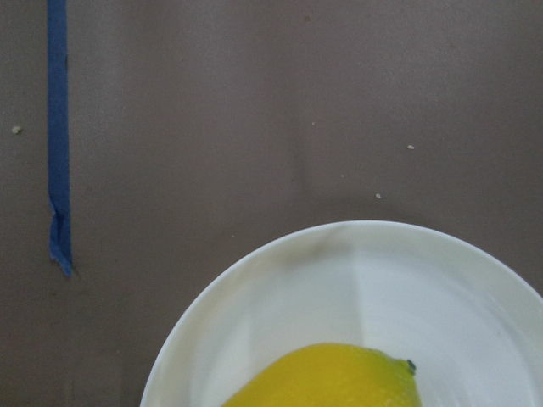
Say the depth of the spot at pixel (389, 160). I need it in cm. No need to be exact. Tell me briefly.

The spot at pixel (389, 160) sits 18 cm from the camera.

How far apart, point to point, are the plate at pixel (340, 280) and the spot at pixel (82, 224) in cm? No need to be exact. Reply in plain English.

Straight-line distance, the plate at pixel (340, 280) to the spot at pixel (82, 224): 12 cm.

depth from camera for the plate at pixel (340, 280)
I need it in cm. No need to be exact. Answer in a sentence.

Seen from the camera, the plate at pixel (340, 280) lies at a depth of 17 cm.

How far apart are the spot at pixel (389, 160) and the spot at pixel (42, 205) in real space, point to point in cm? No need to be exact. Answer in a sentence.

A straight line from the spot at pixel (389, 160) to the spot at pixel (42, 205) would be 16 cm long.

How far into the scene is the spot at pixel (227, 156), counting from the camera in cm? No need to be exact. Answer in a sentence.

From the lens, the spot at pixel (227, 156) is about 18 cm away.

Let me know the depth of the spot at pixel (281, 75). I need it in cm. No need to be exact. Answer in a sentence.

The distance from the camera to the spot at pixel (281, 75) is 19 cm.

How far is the spot at pixel (227, 156) to the spot at pixel (6, 147) in cm? No need to be exact. Answer in a sentence.

distance from the spot at pixel (227, 156) to the spot at pixel (6, 147) is roughly 10 cm

The spot at pixel (6, 147) is how far from the camera in cm? No need to be exact. Answer in a sentence.

Relative to the camera, the spot at pixel (6, 147) sits at a depth of 18 cm.

